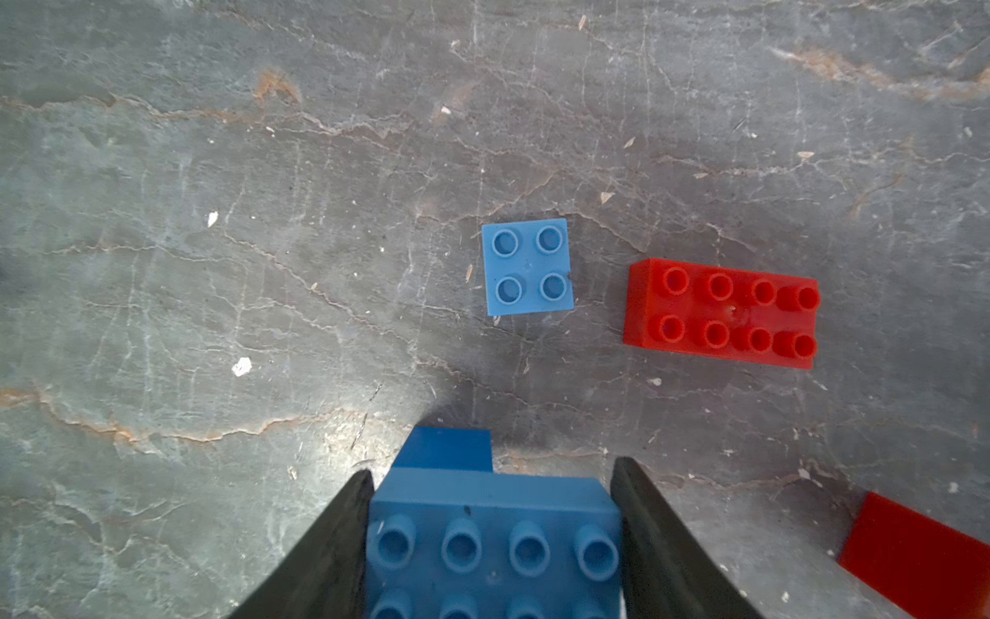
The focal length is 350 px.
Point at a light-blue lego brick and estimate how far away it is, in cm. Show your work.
Position in the image: (524, 248)
Edges: (485, 270), (570, 263)
Size in the image = sqrt((570 - 485)**2 + (270 - 263)**2) = 85 px
True size ~ 3.1 cm
Depth = focal length * true size / size in the image = 350 * 3.1 / 85 = 12.8 cm
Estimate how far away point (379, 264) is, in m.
0.146
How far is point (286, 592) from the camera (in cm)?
6.1
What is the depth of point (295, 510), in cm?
14.1
